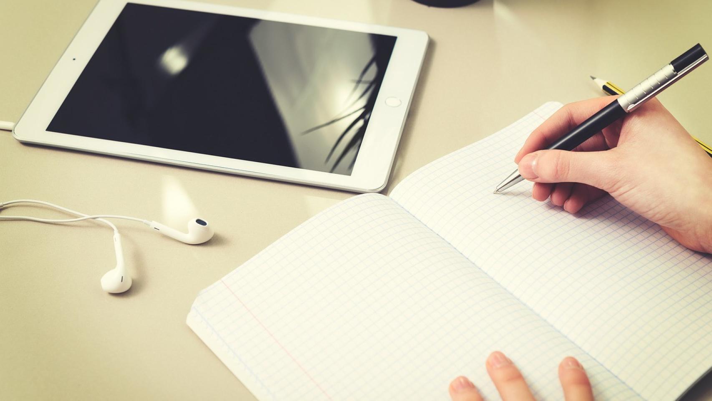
[INFO] depth to the black pen seen at (624, 105): 45.0 centimetres
[INFO] which farther point (216, 20) vs point (639, 153): point (216, 20)
[INFO] farther from lens, point (466, 21) or point (669, 227): point (466, 21)
